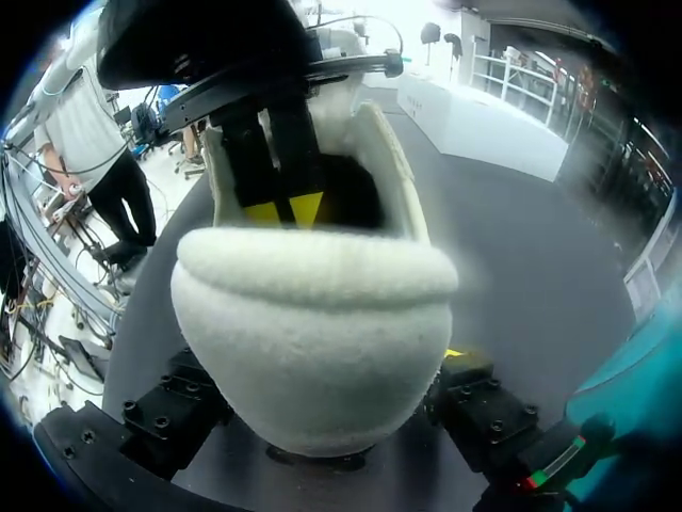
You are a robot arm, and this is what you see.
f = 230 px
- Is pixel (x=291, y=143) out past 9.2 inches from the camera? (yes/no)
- No.
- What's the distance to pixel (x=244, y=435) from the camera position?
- 0.091 metres, roughly.
